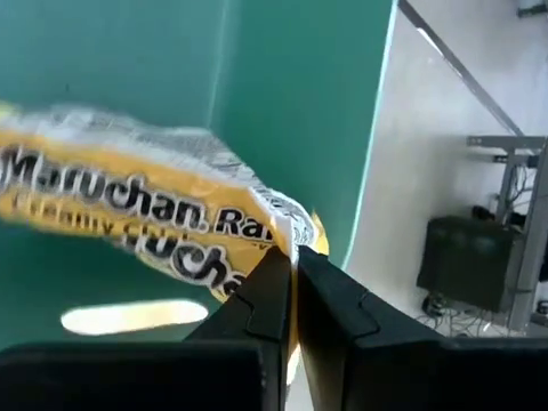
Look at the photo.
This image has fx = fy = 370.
<question>Nearer to camera: the yellow noodle packet at column 115, row 223, or pixel column 153, row 43?</question>
<answer>the yellow noodle packet at column 115, row 223</answer>
<question>Which one is farther, camera-wise: pixel column 267, row 337 or pixel column 67, row 66?</question>
<answer>pixel column 67, row 66</answer>
<question>Quick one: depth of pixel column 445, row 254?</question>
<answer>2251 mm</answer>
<question>So how far away from us is pixel column 528, row 192 in this picture?</question>
<answer>2315 mm</answer>
<question>Say how much deeper pixel column 506, row 130 sits than pixel column 404, row 209.</question>
<answer>831 mm</answer>
